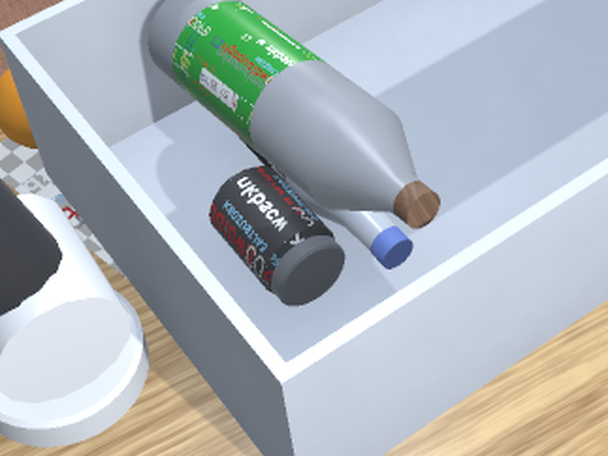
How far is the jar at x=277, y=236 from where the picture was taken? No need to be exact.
104 cm from the camera.
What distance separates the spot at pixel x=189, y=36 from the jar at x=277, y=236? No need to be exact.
Estimated: 18 cm.
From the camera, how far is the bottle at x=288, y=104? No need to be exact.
Around 99 cm.
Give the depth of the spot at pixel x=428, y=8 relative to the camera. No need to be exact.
Roughly 128 cm from the viewpoint.
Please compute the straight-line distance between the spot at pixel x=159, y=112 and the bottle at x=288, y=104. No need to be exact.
It comes to 25 cm.
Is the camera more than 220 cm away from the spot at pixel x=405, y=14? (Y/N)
N.
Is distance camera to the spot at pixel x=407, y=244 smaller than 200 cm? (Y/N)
Y.
